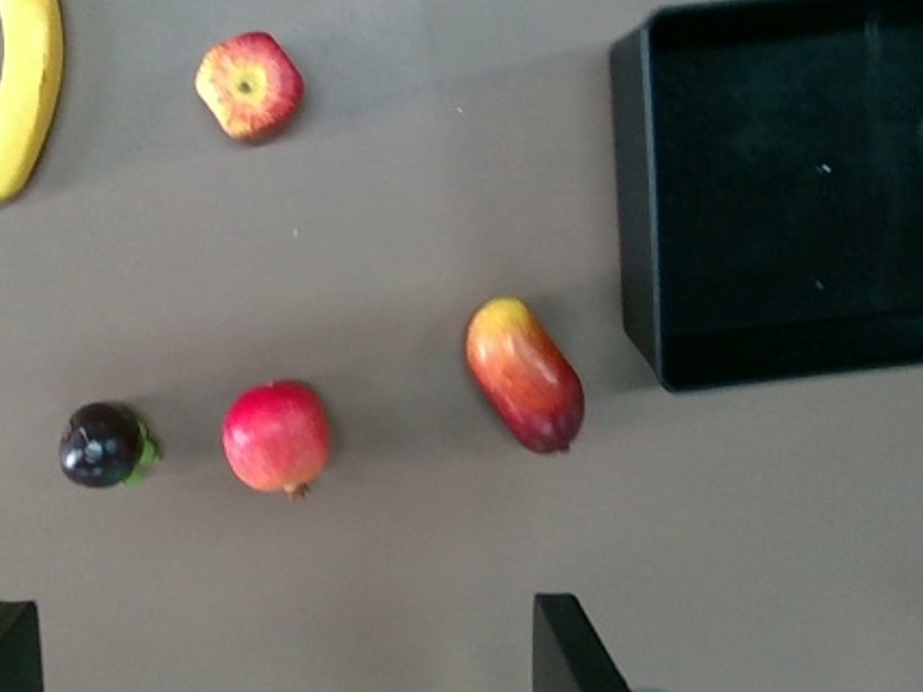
### For an observer opposite the camera and looking at it, does the apple appear to the left of the banana?
yes

### If you had to point to where the banana is, would you point left or right of centre?
left

